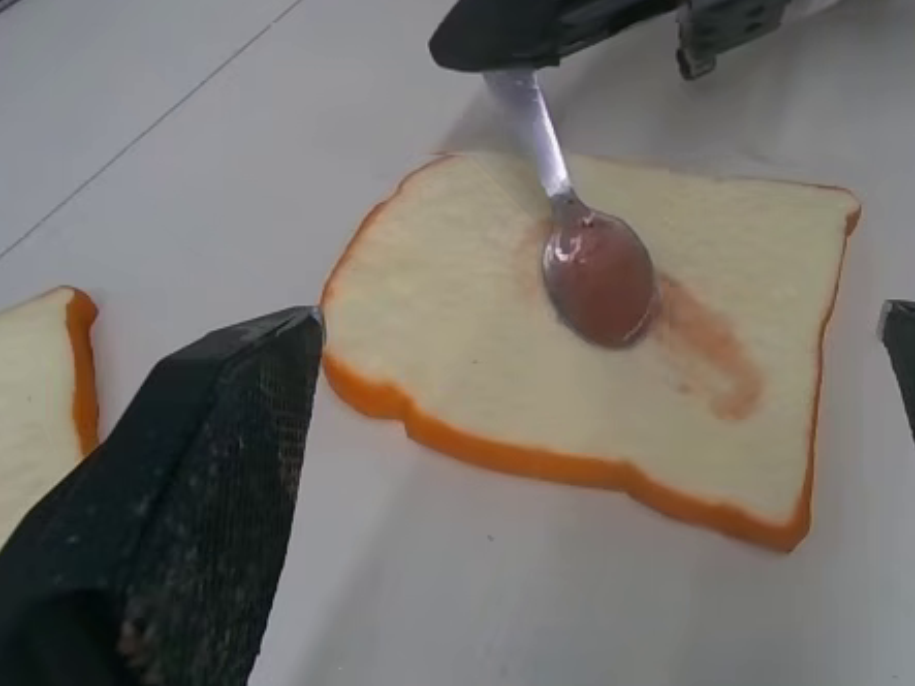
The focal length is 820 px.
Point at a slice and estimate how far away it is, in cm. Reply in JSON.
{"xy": [695, 420], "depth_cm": 20.0}
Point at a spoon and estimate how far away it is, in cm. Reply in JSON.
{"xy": [600, 273], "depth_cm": 21.9}
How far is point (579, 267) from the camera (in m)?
0.221
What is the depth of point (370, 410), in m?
0.222
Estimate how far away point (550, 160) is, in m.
0.257
